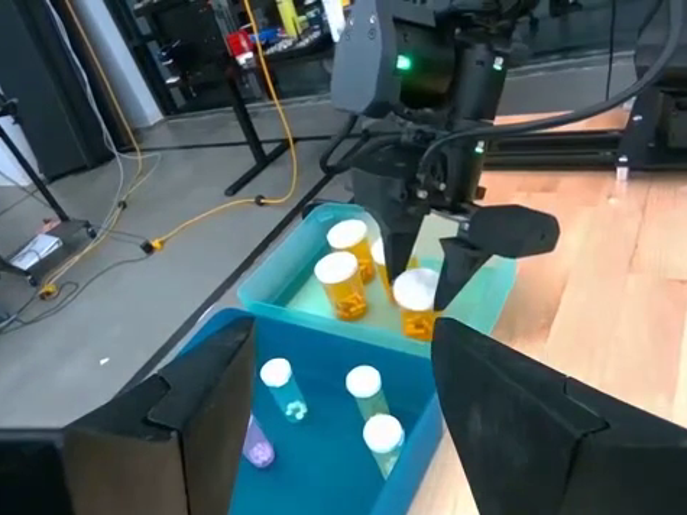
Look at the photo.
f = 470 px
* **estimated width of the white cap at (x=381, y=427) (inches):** 1.1
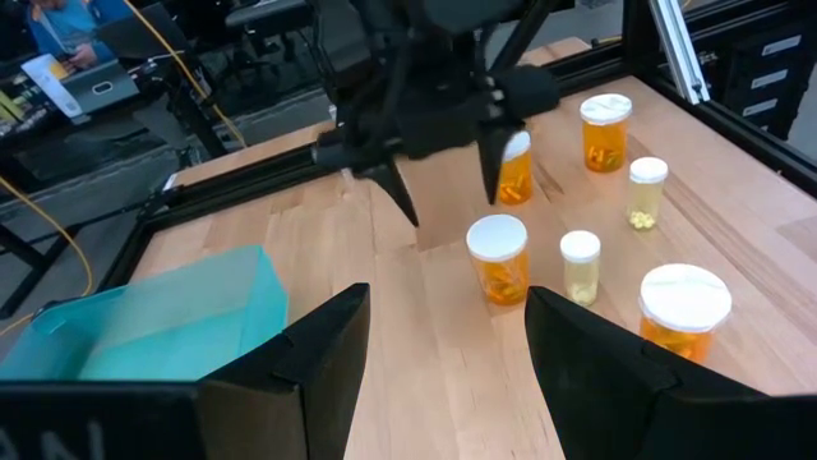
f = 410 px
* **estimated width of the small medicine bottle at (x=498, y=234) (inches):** 1.6
